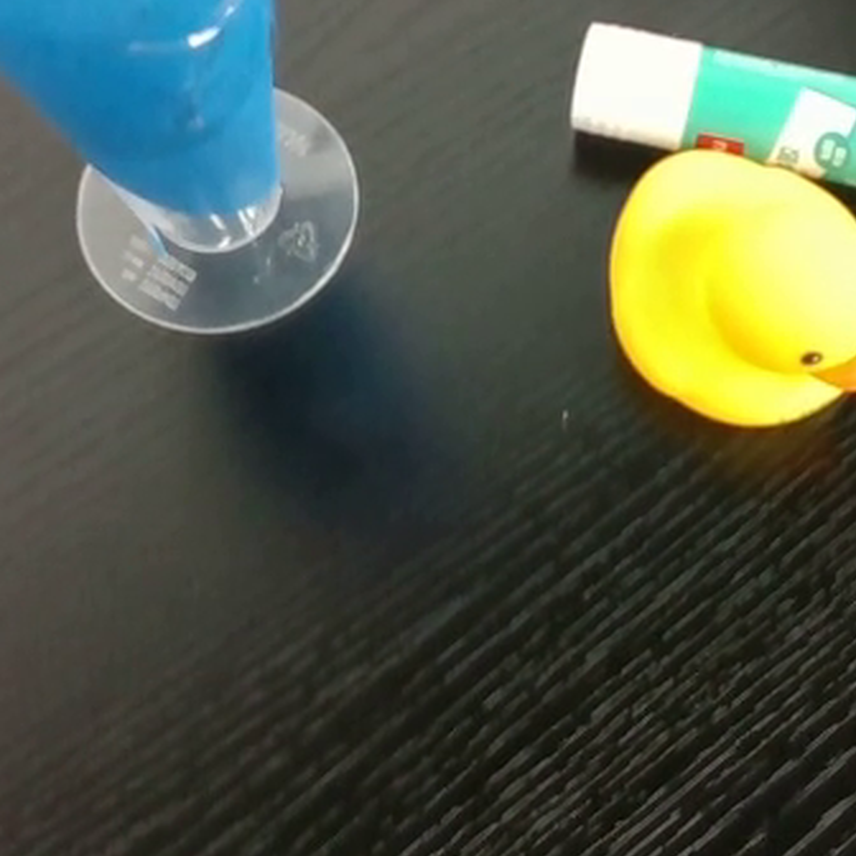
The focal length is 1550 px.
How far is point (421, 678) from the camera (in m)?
0.262
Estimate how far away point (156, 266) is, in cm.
28.9
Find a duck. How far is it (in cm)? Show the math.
Location: (747, 281)
Endpoints: (747, 161), (747, 426)
Span in pixels = 426 − 161 = 265 px
Actual span ≈ 4.7 cm
Depth = focal length × actual span / span in pixels = 1550 × 4.7 / 265 = 27.5 cm
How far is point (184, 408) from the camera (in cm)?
28.1
